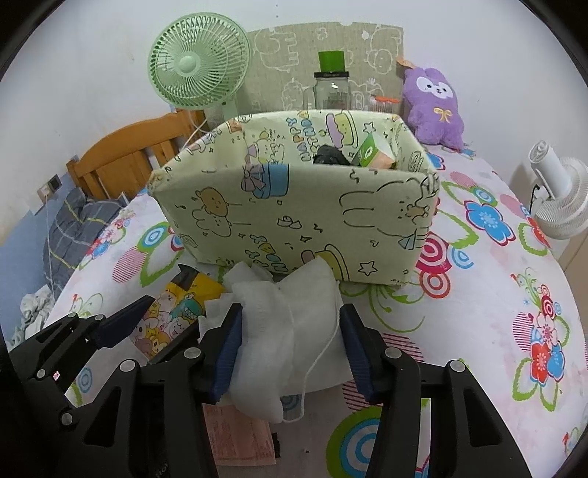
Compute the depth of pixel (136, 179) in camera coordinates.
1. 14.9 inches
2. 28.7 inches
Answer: 2
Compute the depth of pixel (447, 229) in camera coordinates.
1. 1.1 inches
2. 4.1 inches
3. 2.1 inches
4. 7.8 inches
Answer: 4
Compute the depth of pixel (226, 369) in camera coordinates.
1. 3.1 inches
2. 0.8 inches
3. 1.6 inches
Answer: 1
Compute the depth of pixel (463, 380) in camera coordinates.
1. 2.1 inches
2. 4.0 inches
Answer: 1
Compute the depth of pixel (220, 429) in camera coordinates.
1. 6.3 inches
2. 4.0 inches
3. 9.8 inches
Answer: 2
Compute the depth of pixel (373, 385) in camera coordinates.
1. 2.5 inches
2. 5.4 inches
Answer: 1
